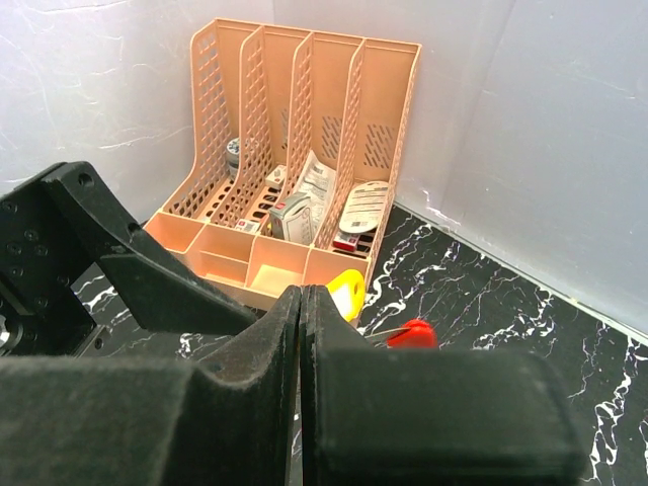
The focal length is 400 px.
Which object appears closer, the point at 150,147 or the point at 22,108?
the point at 22,108

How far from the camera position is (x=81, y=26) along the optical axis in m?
0.515

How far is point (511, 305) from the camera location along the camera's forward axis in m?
0.587

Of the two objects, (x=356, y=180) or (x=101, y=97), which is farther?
(x=356, y=180)

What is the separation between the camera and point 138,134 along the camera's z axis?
0.648 metres

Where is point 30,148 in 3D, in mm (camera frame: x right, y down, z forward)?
(-405, -136, 542)

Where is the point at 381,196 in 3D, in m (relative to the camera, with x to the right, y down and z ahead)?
(0.097, -0.086, 0.689)

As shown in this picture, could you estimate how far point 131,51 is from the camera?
0.575 meters

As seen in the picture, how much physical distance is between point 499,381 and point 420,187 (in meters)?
0.712

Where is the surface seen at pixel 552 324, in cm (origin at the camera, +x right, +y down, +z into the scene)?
(32.6, 11.1, 56.6)

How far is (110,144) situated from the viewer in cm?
62.2

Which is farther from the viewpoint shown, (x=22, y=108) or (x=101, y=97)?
(x=101, y=97)

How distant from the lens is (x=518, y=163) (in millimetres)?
571

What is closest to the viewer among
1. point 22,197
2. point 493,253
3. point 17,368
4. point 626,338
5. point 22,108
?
point 17,368

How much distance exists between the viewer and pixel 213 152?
0.699 meters

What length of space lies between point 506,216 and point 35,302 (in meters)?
0.617

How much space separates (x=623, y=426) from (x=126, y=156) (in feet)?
2.609

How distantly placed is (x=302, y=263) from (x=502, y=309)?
30.2cm

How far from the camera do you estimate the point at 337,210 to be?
66.3cm

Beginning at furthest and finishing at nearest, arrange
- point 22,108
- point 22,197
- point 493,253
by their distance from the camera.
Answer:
point 493,253
point 22,108
point 22,197

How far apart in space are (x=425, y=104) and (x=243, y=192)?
1.082 feet

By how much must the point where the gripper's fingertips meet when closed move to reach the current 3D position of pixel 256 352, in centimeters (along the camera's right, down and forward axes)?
(-0.6, 0.5, -6.8)

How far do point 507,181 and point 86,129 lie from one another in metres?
0.633

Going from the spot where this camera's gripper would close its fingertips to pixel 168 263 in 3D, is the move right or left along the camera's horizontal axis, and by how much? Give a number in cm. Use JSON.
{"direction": "left", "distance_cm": 7.3}

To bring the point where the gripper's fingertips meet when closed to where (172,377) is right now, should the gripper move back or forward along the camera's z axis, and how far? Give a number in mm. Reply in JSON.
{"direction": "back", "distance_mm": 116}

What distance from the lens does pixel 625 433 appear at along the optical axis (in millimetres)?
464

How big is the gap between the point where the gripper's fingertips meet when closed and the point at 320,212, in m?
0.526
